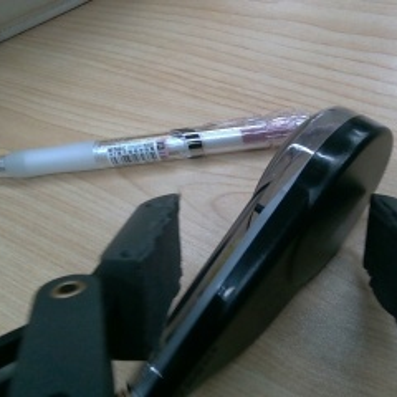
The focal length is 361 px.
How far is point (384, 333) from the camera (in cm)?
10.2
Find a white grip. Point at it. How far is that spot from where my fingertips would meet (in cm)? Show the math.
Where the fingertips would meet: pixel (272, 219), depth: about 11.2 cm
White grip: pixel (53, 161), depth: about 14.3 cm
Forward = object depth - fingertip depth = 14.3 - 11.2 = 3.1 cm
Right of the fingertips: about -8.5 cm
Down from the fingertips: about -2.1 cm
Straight-line distance = sqrt(forward^2 + right^2 + down^2) = sqrt(3.1^2 + (-8.5)^2 + (-2.1)^2) = 9.3 cm
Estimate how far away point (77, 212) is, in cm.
13.9
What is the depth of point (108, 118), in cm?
16.5
